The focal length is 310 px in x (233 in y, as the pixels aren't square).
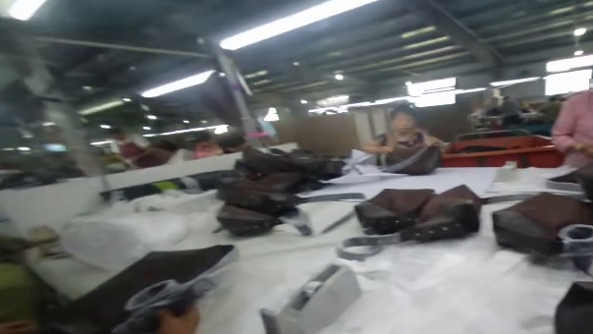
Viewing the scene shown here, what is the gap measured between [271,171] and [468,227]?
3.625 ft

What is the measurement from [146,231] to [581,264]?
4.270ft

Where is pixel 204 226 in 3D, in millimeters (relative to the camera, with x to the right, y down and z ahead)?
(-380, 344, 1422)

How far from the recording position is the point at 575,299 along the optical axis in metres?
0.319

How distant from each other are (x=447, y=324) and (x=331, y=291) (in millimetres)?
223

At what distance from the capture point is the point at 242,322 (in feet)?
2.027

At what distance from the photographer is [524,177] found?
1177 mm

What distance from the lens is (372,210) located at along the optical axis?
893mm

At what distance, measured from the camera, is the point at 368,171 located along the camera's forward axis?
181.3 centimetres

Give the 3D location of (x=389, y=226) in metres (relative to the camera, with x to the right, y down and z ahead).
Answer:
(0.267, 0.226, 0.850)

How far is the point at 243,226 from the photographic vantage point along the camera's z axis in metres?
1.171

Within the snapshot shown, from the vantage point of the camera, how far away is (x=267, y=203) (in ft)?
4.166

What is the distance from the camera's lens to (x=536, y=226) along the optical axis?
54.1 centimetres

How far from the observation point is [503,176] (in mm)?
1265

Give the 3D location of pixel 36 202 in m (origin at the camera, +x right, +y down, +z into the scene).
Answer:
(-0.989, 0.211, 1.521)

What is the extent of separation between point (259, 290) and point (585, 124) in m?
1.800
